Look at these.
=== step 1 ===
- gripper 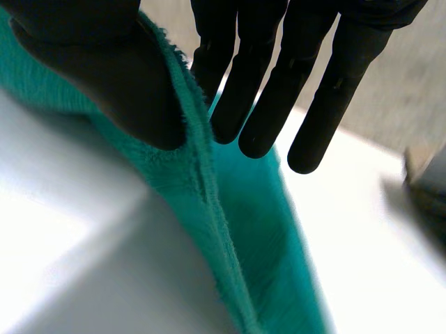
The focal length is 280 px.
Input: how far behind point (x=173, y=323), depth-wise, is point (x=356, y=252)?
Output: 0.089 metres
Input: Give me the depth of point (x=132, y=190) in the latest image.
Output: 0.171 metres
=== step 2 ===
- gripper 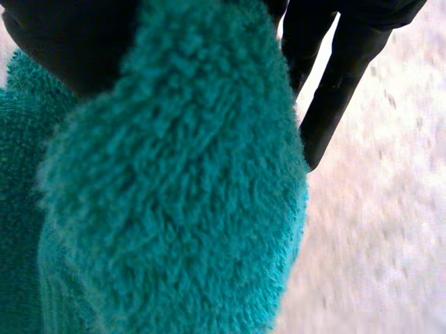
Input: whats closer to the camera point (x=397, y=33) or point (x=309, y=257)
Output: Point (x=309, y=257)
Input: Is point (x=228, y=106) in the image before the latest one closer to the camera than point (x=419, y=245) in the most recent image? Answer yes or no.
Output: Yes
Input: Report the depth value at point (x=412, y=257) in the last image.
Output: 0.481 metres
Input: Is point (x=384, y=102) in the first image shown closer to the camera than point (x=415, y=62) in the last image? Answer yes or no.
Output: Yes
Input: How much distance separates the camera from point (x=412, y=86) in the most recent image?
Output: 0.610 metres
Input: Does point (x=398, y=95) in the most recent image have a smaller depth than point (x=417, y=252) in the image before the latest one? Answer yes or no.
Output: No
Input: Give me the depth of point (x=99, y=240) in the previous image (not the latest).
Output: 0.135 metres
